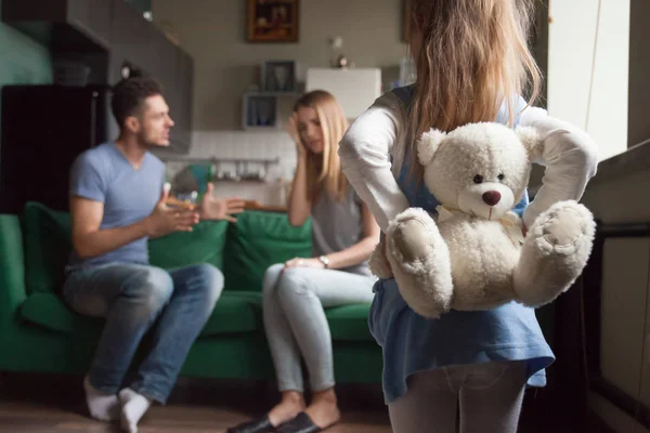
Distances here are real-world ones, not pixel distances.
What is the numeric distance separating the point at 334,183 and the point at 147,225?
2.10ft

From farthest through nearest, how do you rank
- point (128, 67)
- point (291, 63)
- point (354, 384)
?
1. point (291, 63)
2. point (128, 67)
3. point (354, 384)

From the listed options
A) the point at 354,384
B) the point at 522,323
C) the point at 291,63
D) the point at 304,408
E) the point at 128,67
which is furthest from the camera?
the point at 291,63

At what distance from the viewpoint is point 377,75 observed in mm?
5461

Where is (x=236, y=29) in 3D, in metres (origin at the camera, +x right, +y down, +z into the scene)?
(-0.78, -1.65, 5.96)

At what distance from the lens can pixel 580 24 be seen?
2.57 metres

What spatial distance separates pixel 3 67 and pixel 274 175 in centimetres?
258

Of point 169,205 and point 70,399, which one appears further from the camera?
point 169,205

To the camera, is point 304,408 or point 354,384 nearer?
point 304,408

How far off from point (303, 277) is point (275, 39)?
13.5 ft

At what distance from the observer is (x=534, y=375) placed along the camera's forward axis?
0.93 metres

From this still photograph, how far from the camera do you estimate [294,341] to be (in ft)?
7.47

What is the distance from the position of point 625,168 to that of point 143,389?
5.15 ft

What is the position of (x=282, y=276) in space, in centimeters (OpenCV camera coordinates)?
(-14, 20, 224)

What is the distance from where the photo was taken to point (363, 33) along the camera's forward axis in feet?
19.2

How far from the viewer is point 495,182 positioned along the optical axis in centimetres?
86

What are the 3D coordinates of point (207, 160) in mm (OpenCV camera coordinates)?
(-1029, -488, 5902)

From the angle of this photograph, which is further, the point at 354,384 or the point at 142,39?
the point at 142,39

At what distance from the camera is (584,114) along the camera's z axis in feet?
8.45

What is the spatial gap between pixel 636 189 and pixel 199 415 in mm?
1542

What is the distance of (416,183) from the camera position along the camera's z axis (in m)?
0.95

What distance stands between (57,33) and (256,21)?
237cm

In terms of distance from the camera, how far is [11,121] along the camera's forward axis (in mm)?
3709
